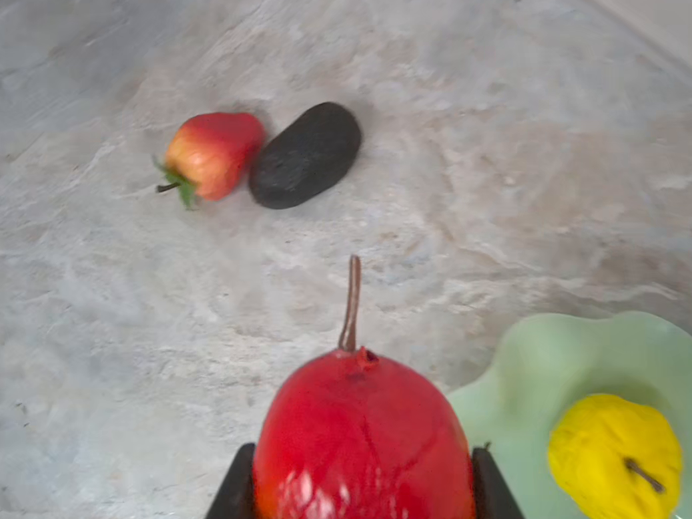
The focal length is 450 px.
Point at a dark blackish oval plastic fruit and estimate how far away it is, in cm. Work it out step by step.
Location: (305, 158)
Opposite edges: (256, 201), (355, 118)
Span in pixels = √((355 - 256)² + (201 - 118)²) = 129 px
Physical span ≈ 9.1 cm
Distance from the camera = focal length · physical span / span in pixels = 450 · 9.1 / 129 = 31.7 cm
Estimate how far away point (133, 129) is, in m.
0.368
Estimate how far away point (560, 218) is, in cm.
35.0
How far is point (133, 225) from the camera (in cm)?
34.3
